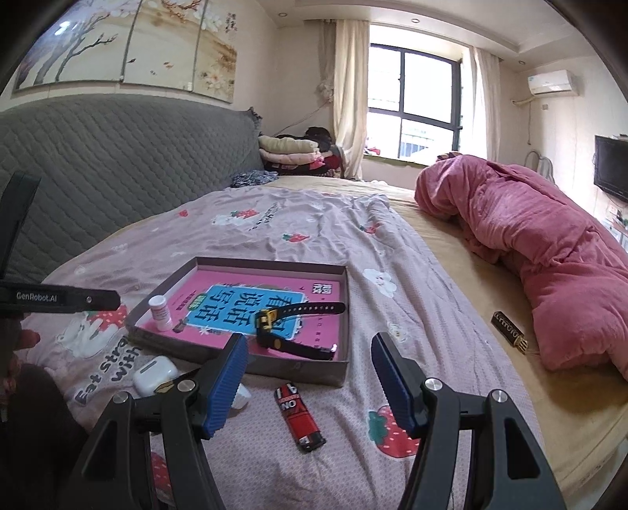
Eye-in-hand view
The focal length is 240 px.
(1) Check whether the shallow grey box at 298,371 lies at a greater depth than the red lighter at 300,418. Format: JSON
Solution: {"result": true}
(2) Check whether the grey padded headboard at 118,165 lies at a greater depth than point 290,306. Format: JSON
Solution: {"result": true}
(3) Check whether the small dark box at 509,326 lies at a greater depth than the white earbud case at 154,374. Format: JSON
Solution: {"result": true}
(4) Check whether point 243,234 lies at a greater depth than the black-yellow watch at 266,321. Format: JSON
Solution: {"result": true}
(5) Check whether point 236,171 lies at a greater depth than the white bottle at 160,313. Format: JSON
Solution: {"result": true}
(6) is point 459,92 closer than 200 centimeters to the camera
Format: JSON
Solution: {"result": false}
